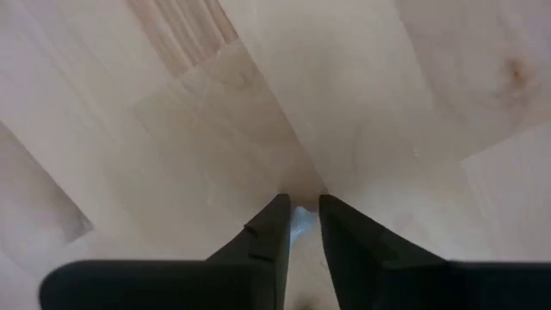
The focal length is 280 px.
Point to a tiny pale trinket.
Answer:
(301,218)

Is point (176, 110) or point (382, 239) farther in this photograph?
point (176, 110)

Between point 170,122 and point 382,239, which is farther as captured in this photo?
point 170,122

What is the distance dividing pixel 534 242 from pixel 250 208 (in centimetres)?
11.2

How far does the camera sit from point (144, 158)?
0.320 feet

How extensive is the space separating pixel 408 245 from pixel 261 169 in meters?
0.053

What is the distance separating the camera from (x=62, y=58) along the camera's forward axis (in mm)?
88

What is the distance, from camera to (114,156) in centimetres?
9.7

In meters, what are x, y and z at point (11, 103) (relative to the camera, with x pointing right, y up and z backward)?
(-0.088, 0.017, -0.092)

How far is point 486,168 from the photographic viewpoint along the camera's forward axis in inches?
4.02

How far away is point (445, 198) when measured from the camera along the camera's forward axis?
10.6 centimetres

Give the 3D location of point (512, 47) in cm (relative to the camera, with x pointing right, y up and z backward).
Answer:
(7.3, 3.4, -8.6)

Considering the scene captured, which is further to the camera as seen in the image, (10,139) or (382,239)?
(10,139)

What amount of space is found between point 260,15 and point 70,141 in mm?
78

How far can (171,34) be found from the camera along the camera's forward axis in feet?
0.281

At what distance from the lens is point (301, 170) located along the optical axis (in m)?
0.102

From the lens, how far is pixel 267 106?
0.091m

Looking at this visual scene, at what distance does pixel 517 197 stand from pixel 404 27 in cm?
7.6
